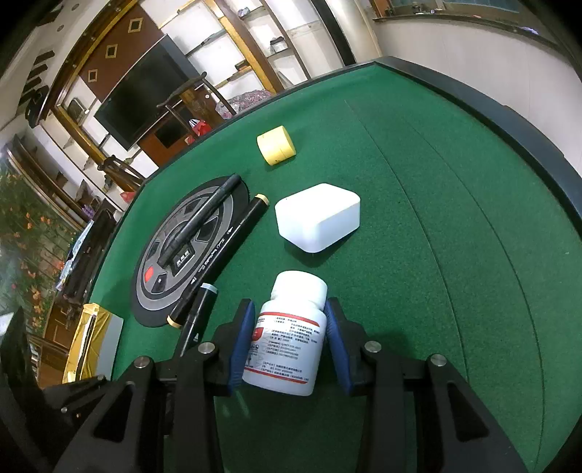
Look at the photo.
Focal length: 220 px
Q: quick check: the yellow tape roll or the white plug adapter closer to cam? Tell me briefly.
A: The white plug adapter is nearer.
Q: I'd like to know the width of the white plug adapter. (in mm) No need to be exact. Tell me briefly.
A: About 40mm.
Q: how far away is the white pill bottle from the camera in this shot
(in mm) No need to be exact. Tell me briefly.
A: Close to 93mm.
